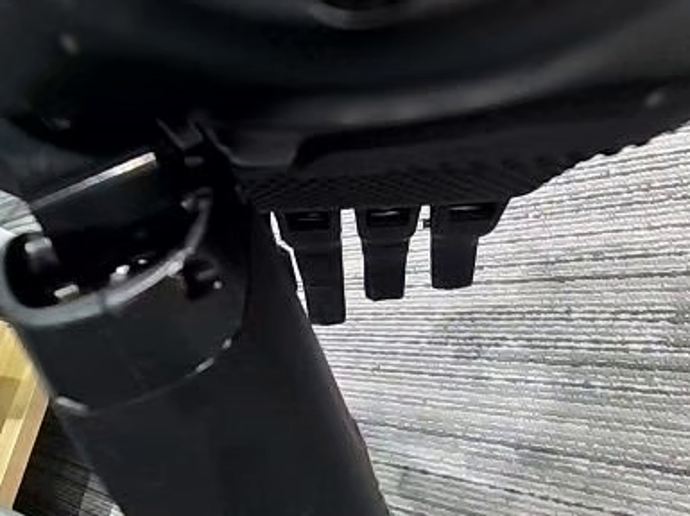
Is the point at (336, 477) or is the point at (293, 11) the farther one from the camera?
point at (336, 477)
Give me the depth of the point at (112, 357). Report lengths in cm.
6.3
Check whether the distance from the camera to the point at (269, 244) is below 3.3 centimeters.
no
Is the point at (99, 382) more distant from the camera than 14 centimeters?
no
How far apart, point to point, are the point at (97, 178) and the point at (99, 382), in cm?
2.5
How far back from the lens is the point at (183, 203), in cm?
6.7
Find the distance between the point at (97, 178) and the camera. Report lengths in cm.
6.2
